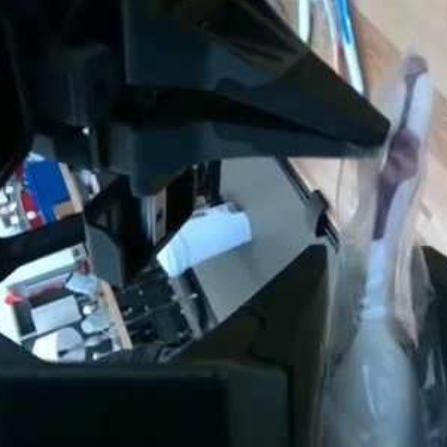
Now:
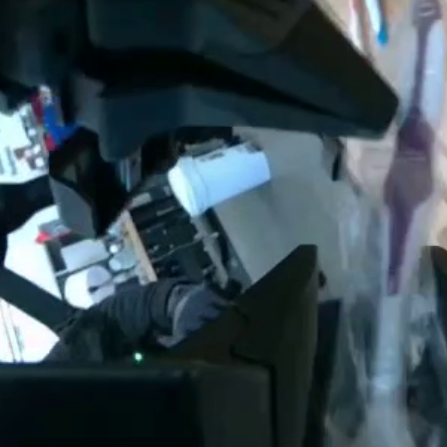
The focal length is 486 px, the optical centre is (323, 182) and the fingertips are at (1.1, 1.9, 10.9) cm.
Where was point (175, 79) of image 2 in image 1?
[195, 118]
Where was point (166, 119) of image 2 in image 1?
[187, 155]
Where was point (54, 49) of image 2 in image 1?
[95, 95]
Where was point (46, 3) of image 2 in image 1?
[92, 54]
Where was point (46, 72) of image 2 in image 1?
[89, 112]
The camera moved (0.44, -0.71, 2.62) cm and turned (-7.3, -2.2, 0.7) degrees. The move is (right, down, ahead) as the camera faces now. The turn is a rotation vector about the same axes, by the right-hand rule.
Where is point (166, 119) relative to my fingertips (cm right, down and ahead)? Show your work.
Match in image 1: (187, 155)
Lens distortion: small
Without the rotation = (187, 155) rotated by (7.3, 2.2, -0.7) degrees = (204, 94)
Shift in x = 204 − 166 = 38 px
Pixels from centre = 204 − 323 = -119 px
Depth = (focal length × move right − pixels from centre × move ahead) ÷ shift = (486 × 0.44 − (-119) × 2.62) ÷ 38 = (213.84 − (-311.78)) ÷ 38 = 525.62 ÷ 38 = 13.8 cm
Right of the camera = (x − centre x) × depth ÷ focal length = (166 − 323) × 13.8 ÷ 486 = -4.5 cm
Down from the camera = (y − centre y) × depth ÷ focal length = (119 − 182) × 13.8 ÷ 486 = -1.8 cm
Offset = (right, down, depth) − fingertips = (-4.5, -1.8, 13.8) − (1.1, 1.9, 10.9) = (-5.6, -3.7, 2.9) cm
Is that point where the fingertips would close? no
